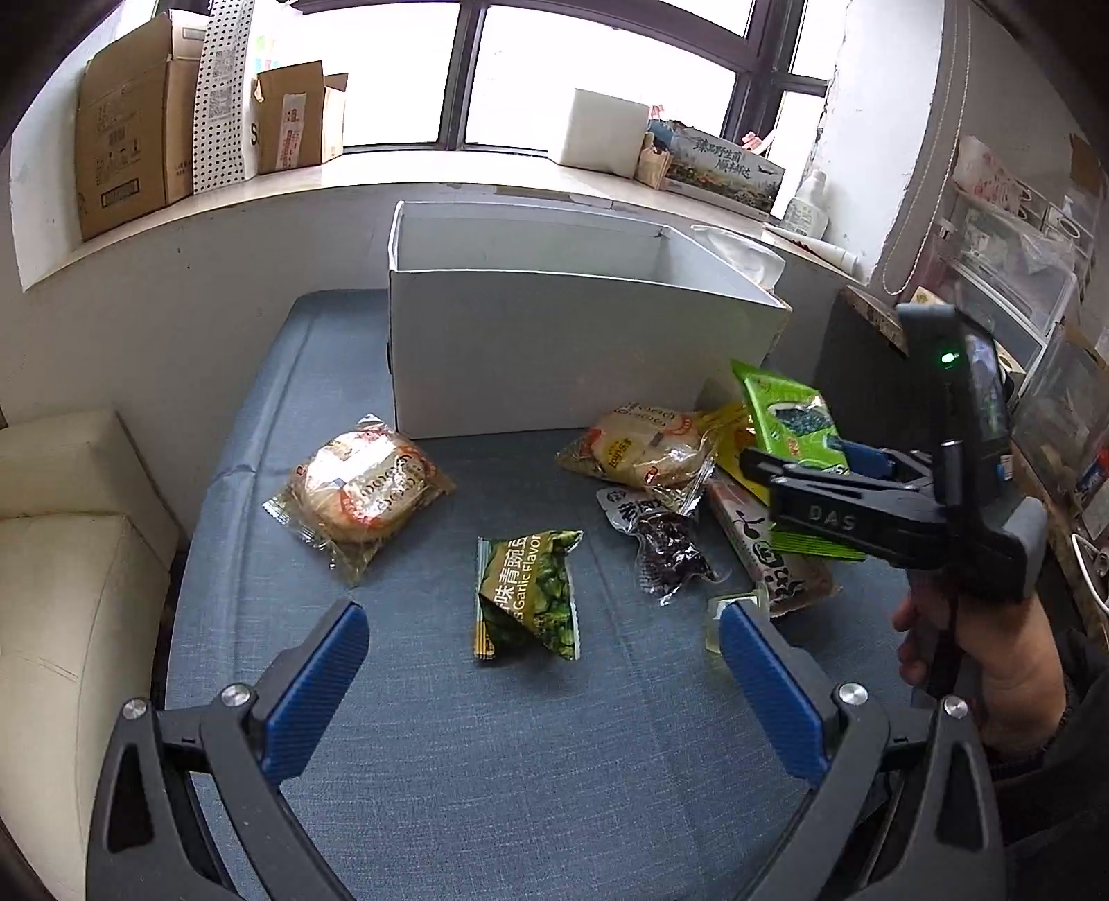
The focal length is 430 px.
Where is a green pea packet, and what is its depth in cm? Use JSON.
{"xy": [531, 597], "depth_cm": 18.6}
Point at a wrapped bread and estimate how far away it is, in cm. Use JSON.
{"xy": [364, 486], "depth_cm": 22.4}
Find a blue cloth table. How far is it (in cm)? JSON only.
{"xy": [430, 763], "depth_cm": 15.1}
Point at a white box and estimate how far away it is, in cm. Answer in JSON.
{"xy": [555, 361], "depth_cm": 26.5}
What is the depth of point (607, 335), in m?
0.26
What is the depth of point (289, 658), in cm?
7.4
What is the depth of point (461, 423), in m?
0.28
